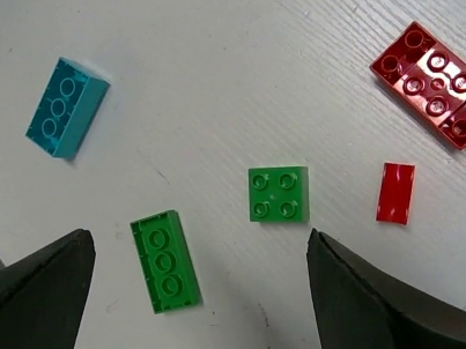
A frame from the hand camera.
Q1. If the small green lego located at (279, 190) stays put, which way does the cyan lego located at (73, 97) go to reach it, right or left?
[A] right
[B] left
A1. [A] right

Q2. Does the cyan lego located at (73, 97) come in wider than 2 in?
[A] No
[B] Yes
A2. [A] No

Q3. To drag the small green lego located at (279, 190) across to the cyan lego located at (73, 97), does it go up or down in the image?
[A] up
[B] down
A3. [A] up

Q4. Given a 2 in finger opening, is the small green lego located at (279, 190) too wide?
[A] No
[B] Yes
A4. [A] No

